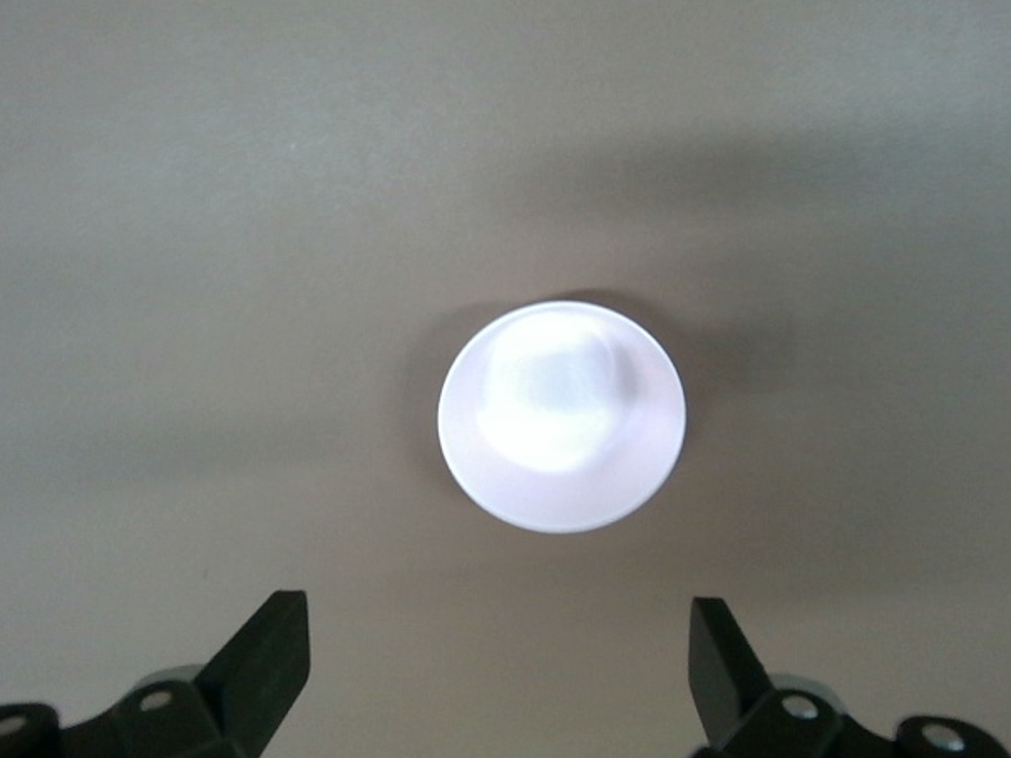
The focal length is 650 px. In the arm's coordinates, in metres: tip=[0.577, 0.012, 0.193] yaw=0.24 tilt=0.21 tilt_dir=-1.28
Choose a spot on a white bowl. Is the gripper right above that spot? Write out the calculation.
White bowl: pixel (563, 399)
Where the gripper would land: (517, 403)
Offset right in the picture ≈ 0.024 m
Offset up in the picture ≈ 0.002 m
Picture right, in the arm's axes = (cos(yaw), sin(yaw)) = (cos(0.24), sin(0.24)) = (0.971, 0.238)
Picture up, in the arm's axes = (-sin(yaw), cos(yaw)) = (-0.238, 0.971)
Move = offset right × picture right + offset up × picture up = 0.024 × (0.971, 0.238) + 0.002 × (-0.238, 0.971) = (0.023, 0.008) m
Target = tip + move = (0.577, 0.012) + (0.023, 0.008) = (0.600, 0.020) m
Length of the move = √(0.023² + 0.008²) = 0.024 m
Lined up (within 0.02 m)? 0.024 ≥ 0.02, so no
